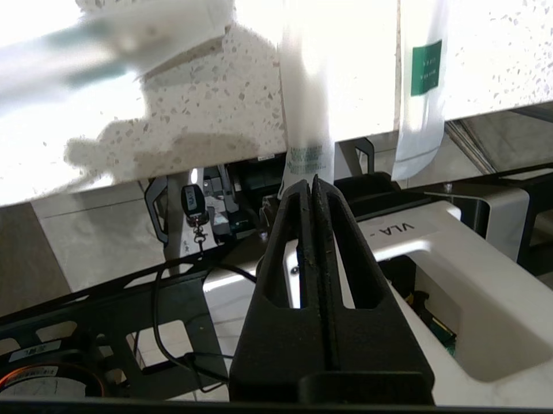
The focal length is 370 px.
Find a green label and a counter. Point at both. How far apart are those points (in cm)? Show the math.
Green label: at (420, 85), depth: about 22.5 cm
Counter: at (211, 121), depth: about 21.7 cm
Difference in the image plane: about 12.7 cm
Depth difference = 22.5 - 21.7 = 0.8 cm
Total distance = sqrt(difference in the image plane^2 + depth difference^2) = sqrt(12.7^2 + 0.8^2) = 12.7 cm
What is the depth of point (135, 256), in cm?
129.3
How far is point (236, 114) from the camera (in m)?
0.219
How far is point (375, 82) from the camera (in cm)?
23.1
